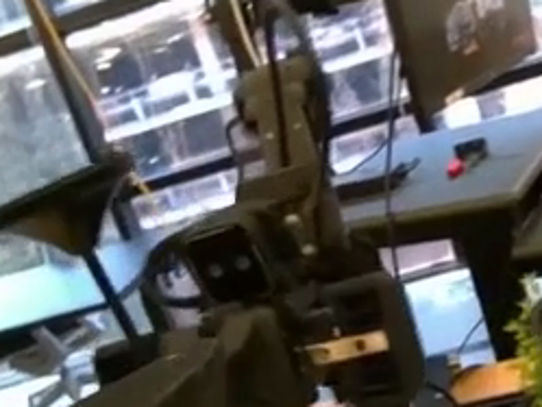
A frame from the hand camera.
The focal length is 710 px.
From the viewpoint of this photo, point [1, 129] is 3594 mm away.
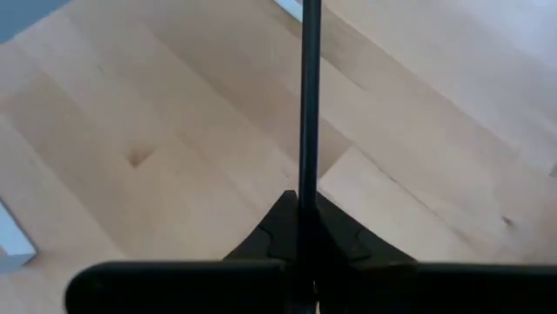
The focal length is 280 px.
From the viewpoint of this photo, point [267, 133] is 240 mm away.
